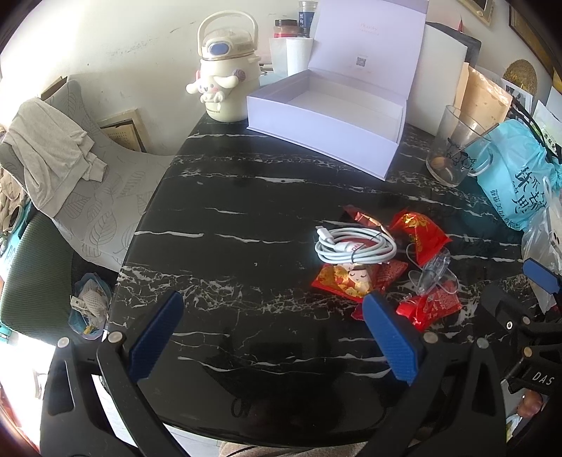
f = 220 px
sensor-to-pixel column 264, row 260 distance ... 8 inches
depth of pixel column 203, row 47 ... 9 inches
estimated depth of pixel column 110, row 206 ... 23 inches
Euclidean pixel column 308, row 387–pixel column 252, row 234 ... 6 inches
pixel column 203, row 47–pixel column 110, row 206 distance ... 24 inches
